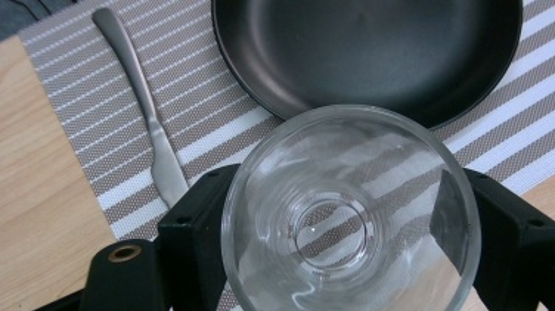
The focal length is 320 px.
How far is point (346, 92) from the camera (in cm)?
22.4
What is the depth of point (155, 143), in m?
0.225
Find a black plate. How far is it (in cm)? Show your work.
Position in the image: (411, 56)
Edge pixels: (228, 64), (508, 64)
Span in pixels = 508 - 228 = 280 px
True span: about 18.3 cm
Depth = focal length * true span / span in pixels = 320 * 18.3 / 280 = 20.9 cm
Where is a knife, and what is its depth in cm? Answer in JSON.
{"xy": [173, 187], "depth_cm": 21.9}
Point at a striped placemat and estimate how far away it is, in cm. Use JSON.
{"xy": [551, 114], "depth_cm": 22.6}
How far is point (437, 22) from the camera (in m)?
0.232
